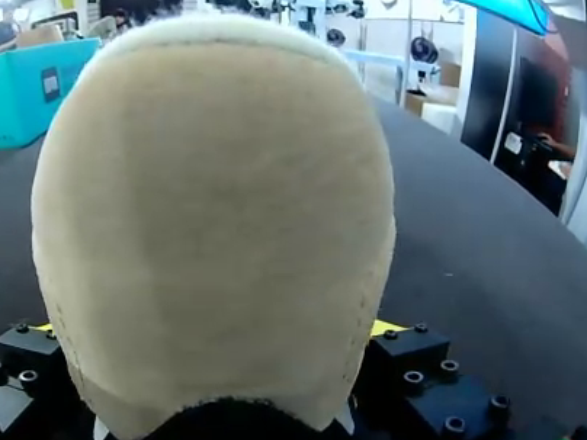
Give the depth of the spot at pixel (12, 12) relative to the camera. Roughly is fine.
235 cm
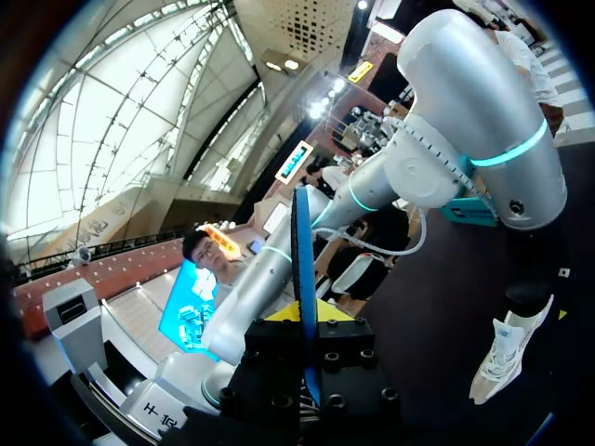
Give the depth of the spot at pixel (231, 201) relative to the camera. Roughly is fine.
729 cm
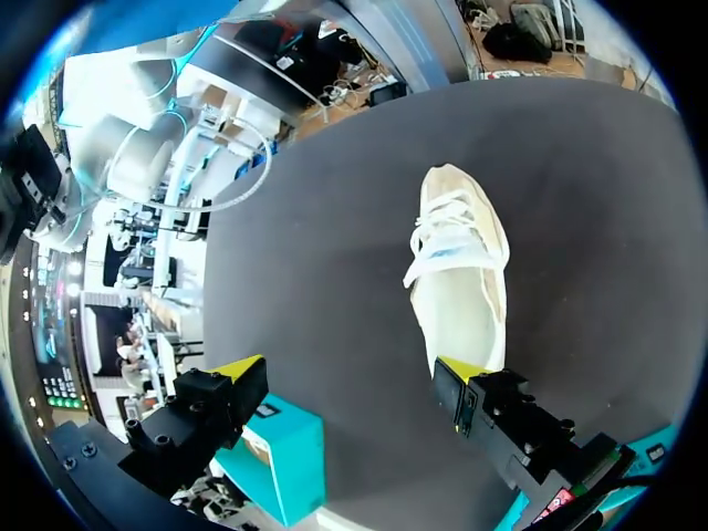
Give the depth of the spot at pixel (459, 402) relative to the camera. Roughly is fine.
7 cm
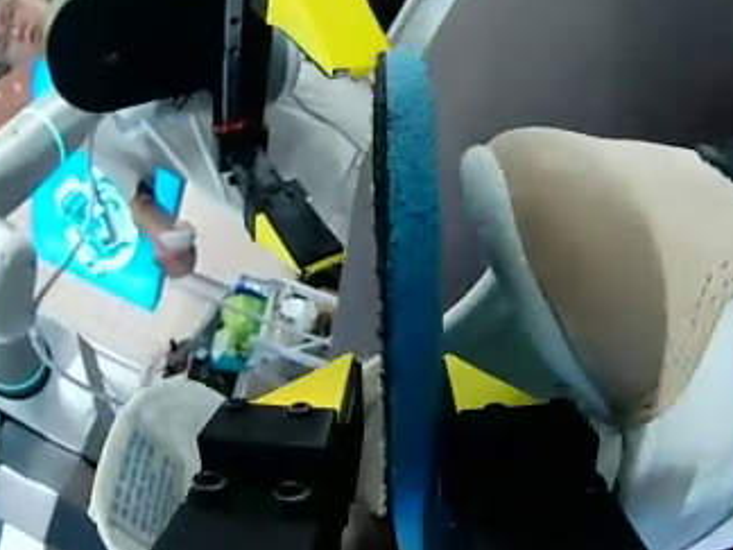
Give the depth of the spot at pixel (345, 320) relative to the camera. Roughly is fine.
61 cm
